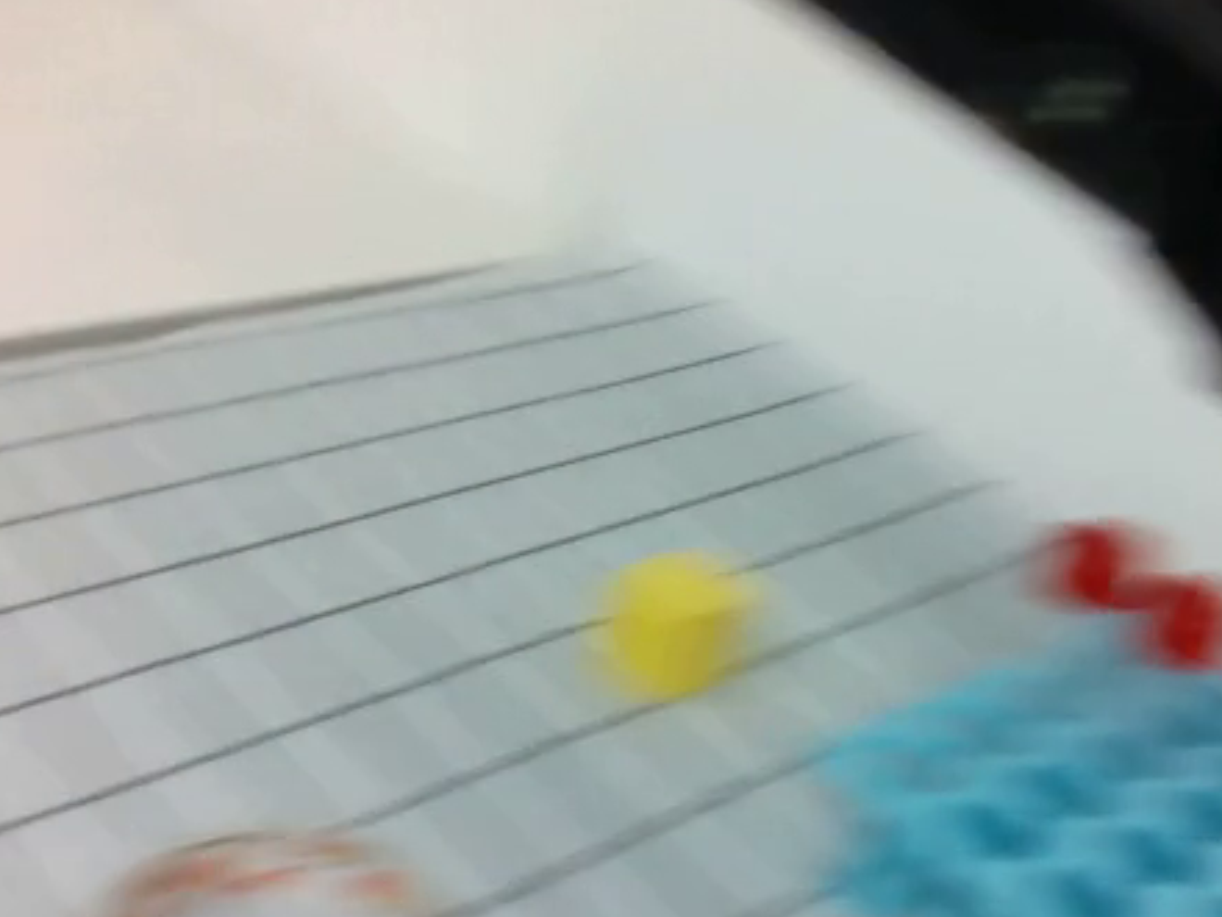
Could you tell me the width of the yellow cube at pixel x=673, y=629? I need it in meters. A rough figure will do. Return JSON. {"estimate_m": 0.05}
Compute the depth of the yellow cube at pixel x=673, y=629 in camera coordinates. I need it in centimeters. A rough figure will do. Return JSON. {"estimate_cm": 54}
